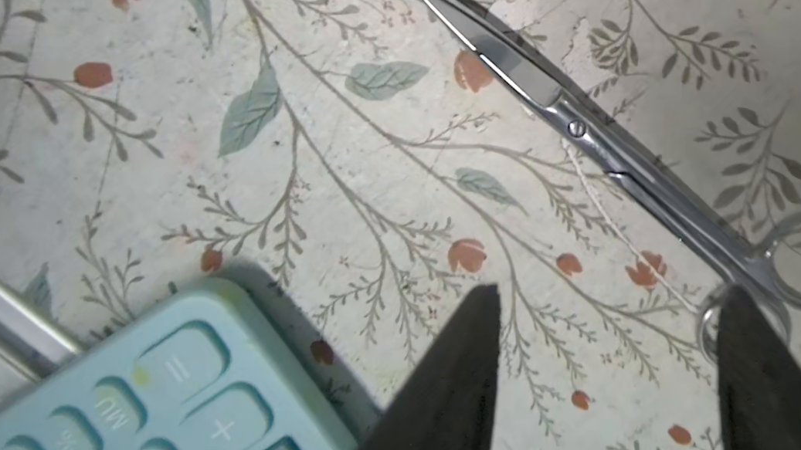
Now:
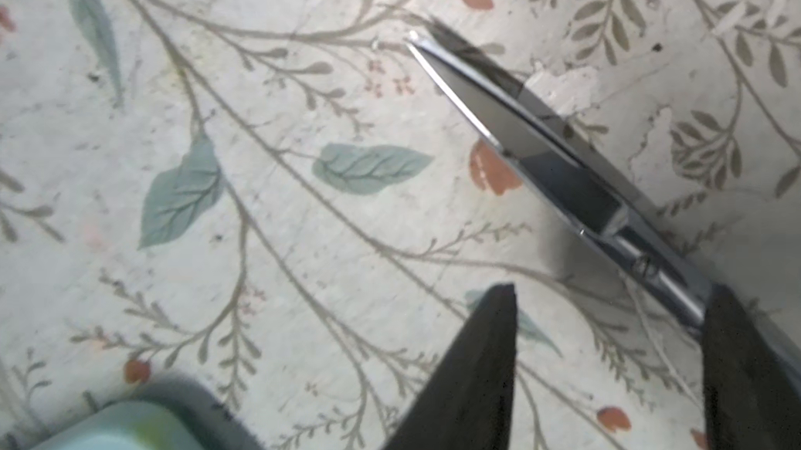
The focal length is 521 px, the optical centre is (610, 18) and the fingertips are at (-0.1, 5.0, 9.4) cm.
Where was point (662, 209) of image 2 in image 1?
[588, 92]
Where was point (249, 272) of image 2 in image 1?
[299, 169]
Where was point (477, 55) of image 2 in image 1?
out of view
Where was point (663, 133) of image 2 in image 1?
[584, 37]
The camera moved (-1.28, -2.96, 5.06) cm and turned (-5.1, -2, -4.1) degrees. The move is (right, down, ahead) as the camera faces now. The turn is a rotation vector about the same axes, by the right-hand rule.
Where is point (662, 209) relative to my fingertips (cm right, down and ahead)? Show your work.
Same point in image 1: (588, 92)
Lens distortion: small
Corrected for the turn = (588, 92) rotated by (5.1, 2, 4.1) degrees = (603, 44)
Disparity in y = 44 - 209 = -165 px
Pixels from centre = 44 - 18 = 26 px
Depth = (focal length × move down - pixels from centre × move ahead) / disparity = (521 × (-2.96) - 26 × 5.06) / (-165) = (-1542.16 - 131.56) / (-165) = -1673.72 / (-165) = 10.1 cm
Right of the camera ≈ 1.0 cm
Down from the camera ≈ 3.5 cm
From the fingertips = (right, down, depth) - fingertips = (1.0, 3.5, 10.1) - (-0.1, 5.0, 9.4) = (1.1, -1.5, 0.7) cm
Between the fingers? maybe
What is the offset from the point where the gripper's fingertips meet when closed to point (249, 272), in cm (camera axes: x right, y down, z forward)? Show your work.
Same point in image 1: (299, 169)
Lens distortion: small
Corrected for the turn = (299, 169) rotated by (5.1, 2, 4.1) degrees = (321, 97)
Disparity in y = 97 - 272 = -175 px
Pixels from centre = 97 - 18 = 79 px
Depth = (focal length × move down - pixels from centre × move ahead) / disparity = (521 × (-2.96) - 79 × 5.06) / (-175) = (-1542.16 - 399.74) / (-175) = -1941.9 / (-175) = 11.1 cm
Right of the camera ≈ -7.7 cm
Down from the camera ≈ 5.1 cm
From the fingertips = (right, down, depth) - fingertips = (-7.7, 5.1, 11.1) - (-0.1, 5.0, 9.4) = (-7.6, 0.1, 1.7) cm
Between the fingers? no
